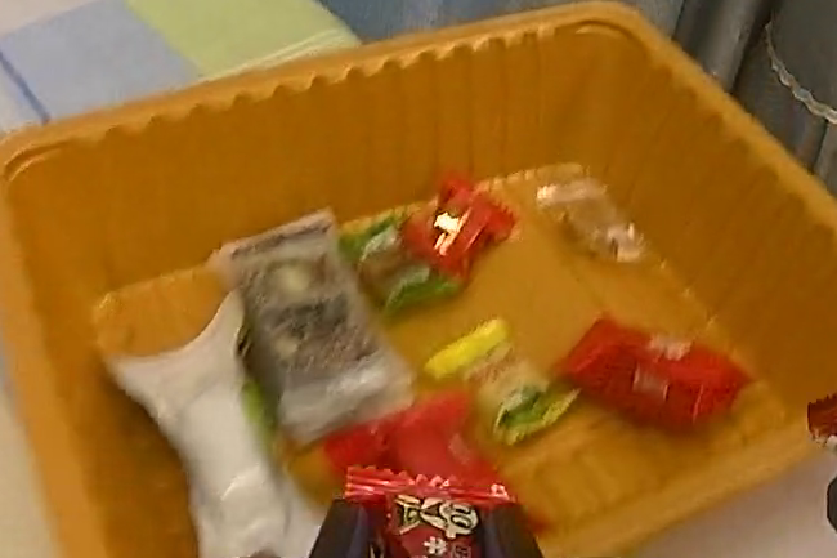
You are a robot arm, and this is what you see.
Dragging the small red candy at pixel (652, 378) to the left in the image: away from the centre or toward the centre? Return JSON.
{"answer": "toward the centre"}
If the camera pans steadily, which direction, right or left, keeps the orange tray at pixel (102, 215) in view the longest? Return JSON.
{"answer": "left"}
